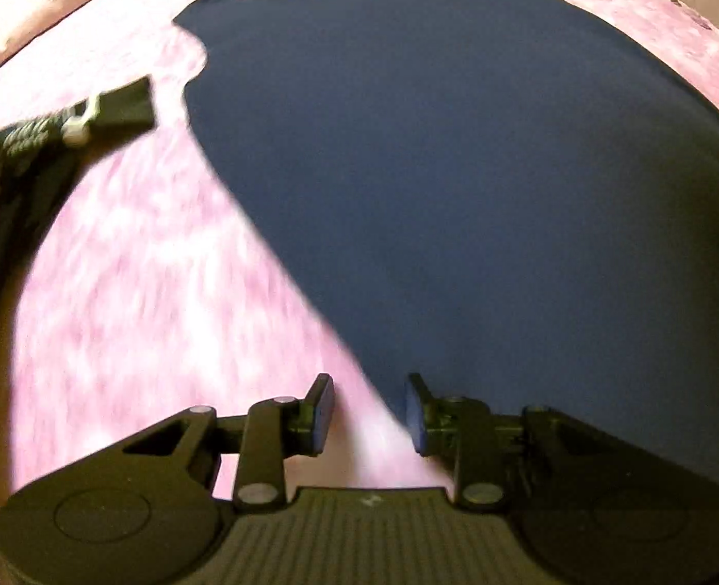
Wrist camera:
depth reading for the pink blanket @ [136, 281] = 19.9 cm
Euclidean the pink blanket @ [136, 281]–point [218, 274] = 5.5 cm
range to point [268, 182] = 21.8 cm
